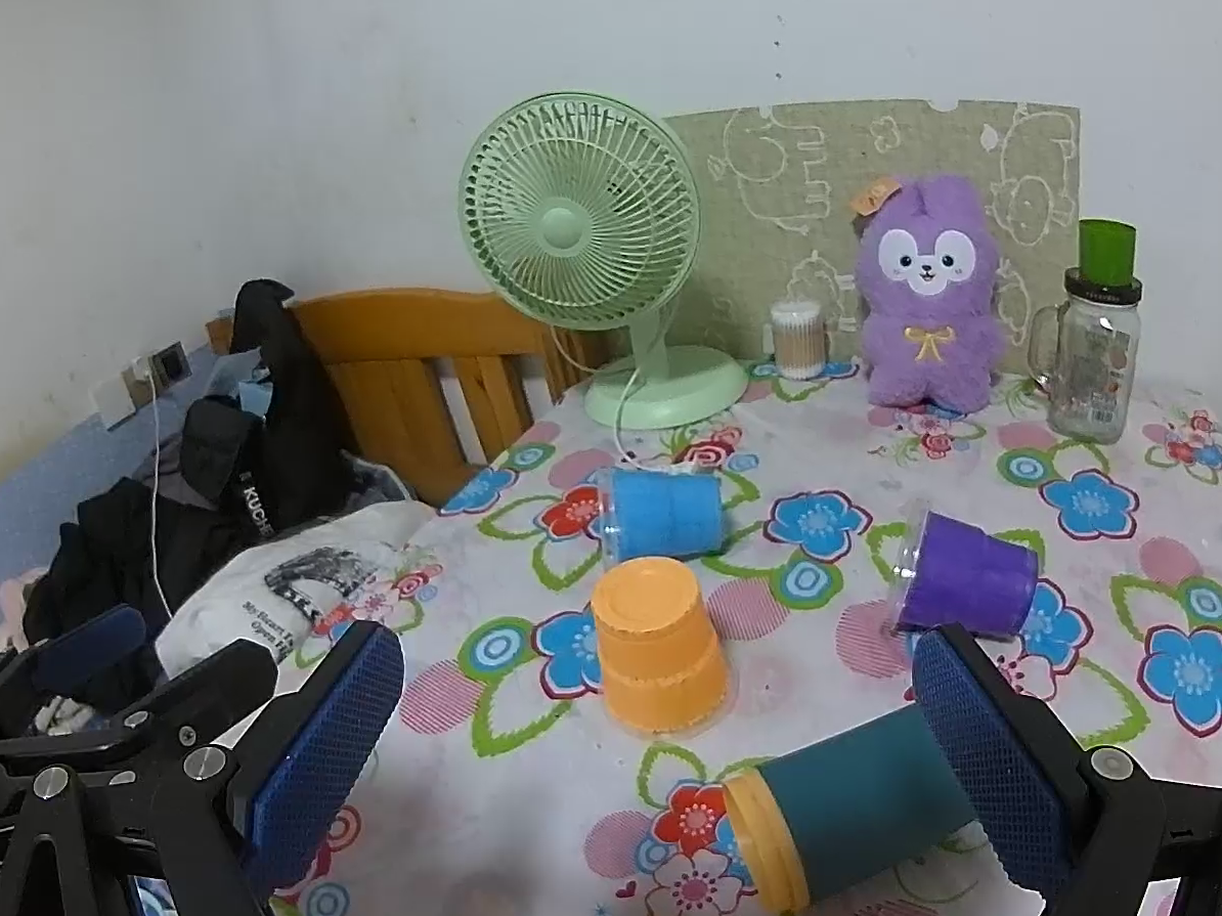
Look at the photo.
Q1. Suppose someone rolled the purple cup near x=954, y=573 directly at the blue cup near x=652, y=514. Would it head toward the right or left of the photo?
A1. left

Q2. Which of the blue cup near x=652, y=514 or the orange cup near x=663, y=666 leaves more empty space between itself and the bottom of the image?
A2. the blue cup

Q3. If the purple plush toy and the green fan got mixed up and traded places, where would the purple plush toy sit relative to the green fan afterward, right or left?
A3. left

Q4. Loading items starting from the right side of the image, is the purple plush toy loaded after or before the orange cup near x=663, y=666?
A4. before

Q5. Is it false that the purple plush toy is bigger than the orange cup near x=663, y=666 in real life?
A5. no

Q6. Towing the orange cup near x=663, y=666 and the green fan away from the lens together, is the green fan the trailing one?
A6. no

